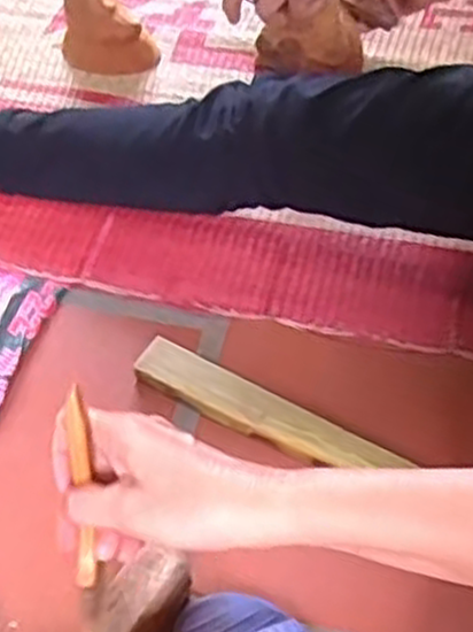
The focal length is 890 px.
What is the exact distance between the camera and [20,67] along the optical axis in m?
1.022

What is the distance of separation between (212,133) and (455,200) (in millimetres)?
206

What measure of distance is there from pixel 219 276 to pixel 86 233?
138 mm

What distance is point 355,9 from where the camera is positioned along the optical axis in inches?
38.20

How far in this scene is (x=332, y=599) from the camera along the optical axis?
24.14 inches

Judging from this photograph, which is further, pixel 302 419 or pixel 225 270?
pixel 225 270

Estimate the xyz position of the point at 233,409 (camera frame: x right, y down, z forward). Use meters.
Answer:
(-0.002, 0.073, 0.697)

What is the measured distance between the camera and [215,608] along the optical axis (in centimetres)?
59.6

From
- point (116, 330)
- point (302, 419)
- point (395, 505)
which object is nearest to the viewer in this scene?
point (395, 505)

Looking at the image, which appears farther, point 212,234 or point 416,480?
point 212,234

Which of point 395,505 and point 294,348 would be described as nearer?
point 395,505

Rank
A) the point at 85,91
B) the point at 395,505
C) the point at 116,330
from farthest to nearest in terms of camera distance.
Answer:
1. the point at 85,91
2. the point at 116,330
3. the point at 395,505

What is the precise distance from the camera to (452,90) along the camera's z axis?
0.705 meters

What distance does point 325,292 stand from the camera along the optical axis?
788 mm

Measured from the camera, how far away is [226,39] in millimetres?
1050

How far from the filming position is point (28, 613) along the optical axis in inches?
24.07

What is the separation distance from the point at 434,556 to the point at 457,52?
765 mm

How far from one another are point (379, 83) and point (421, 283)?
0.592ft

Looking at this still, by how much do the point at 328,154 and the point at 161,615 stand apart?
1.246 feet

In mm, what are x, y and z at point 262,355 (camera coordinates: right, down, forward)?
(21, 34, 752)

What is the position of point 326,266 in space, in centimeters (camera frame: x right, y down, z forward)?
(8.0, -4.4, 81.3)

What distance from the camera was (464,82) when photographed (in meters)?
0.708

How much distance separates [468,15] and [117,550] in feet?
2.733
